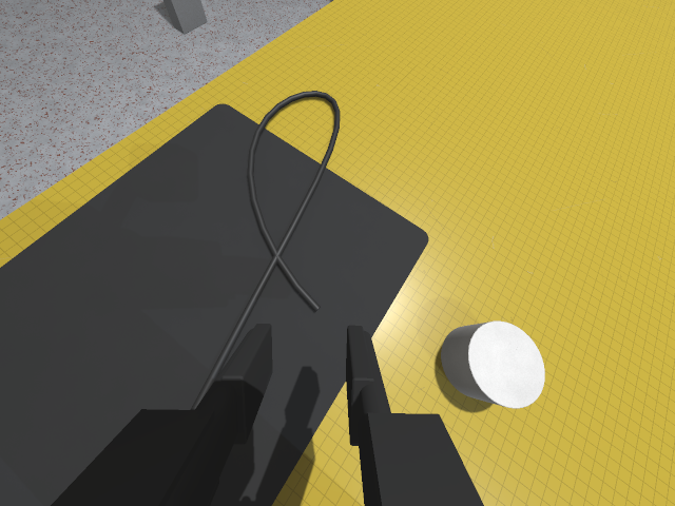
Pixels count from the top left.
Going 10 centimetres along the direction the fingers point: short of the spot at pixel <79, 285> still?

no

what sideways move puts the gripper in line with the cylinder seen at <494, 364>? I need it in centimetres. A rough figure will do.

right by 11

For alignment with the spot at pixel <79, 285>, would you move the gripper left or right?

left

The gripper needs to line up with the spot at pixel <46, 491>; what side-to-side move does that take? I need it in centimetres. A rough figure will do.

left by 15

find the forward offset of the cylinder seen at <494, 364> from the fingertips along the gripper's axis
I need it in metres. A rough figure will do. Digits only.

0.04

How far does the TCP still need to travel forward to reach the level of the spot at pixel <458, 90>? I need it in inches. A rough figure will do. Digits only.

9

